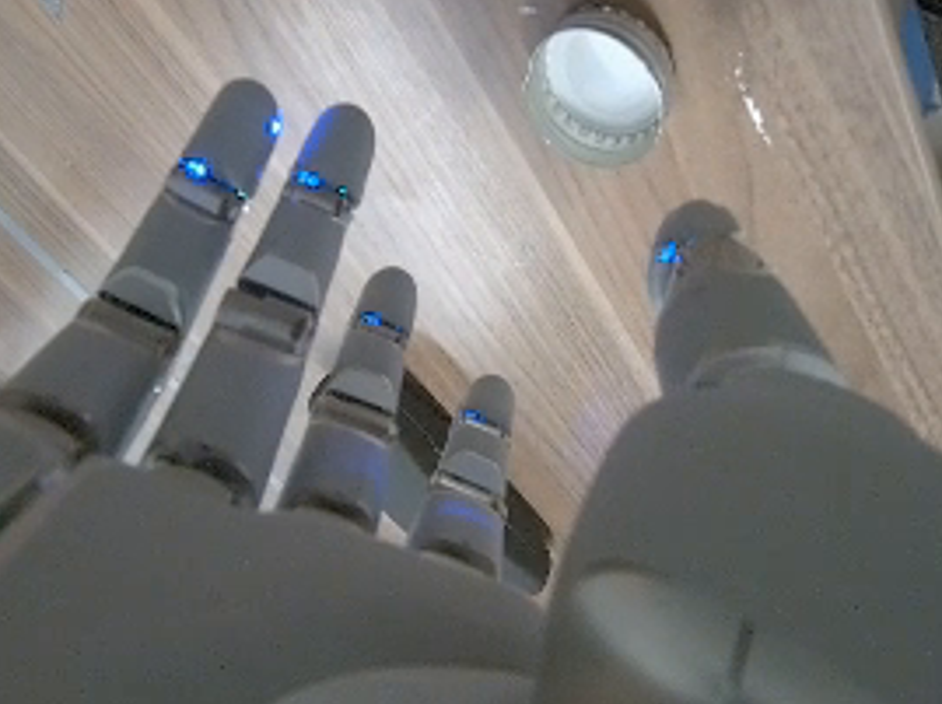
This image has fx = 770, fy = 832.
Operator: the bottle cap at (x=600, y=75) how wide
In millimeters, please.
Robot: ~37 millimeters
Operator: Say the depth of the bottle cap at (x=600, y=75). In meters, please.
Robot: ~0.196 meters
